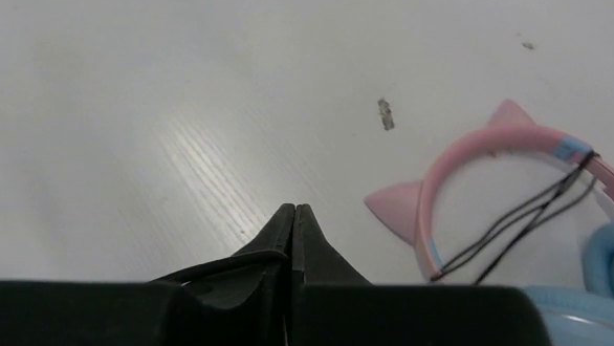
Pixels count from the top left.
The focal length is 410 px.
Relative to the jaws, the side-to-side position of the headphones near (591, 326) is 0.176 m to the right.
The headphones near (591, 326) appears at a camera distance of 0.247 m.
The gap between the jaw tips and the headband near (404, 204) is about 0.194 m.
